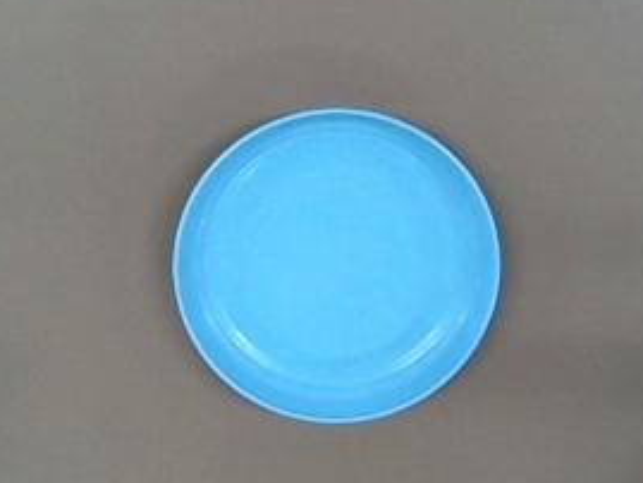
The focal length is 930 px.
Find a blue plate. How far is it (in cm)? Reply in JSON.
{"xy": [335, 245], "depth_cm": 57.6}
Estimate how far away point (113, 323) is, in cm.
60.0
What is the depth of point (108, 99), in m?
0.566
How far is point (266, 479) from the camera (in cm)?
62.7
